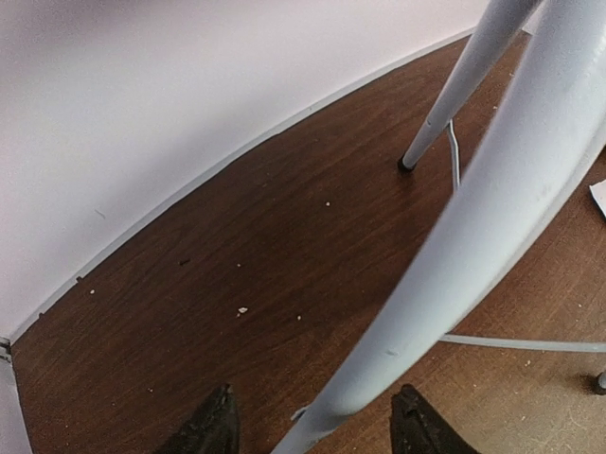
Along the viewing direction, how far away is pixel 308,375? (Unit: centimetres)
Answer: Close to 25.1 centimetres.
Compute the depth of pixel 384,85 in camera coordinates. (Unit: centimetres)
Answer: Approximately 42.3 centimetres.
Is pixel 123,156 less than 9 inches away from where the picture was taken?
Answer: No.
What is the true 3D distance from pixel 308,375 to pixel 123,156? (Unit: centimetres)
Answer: It comes to 31.1 centimetres.
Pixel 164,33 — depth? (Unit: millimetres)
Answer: 258 millimetres from the camera.
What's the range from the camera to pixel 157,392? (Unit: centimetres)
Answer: Estimated at 26.1 centimetres.
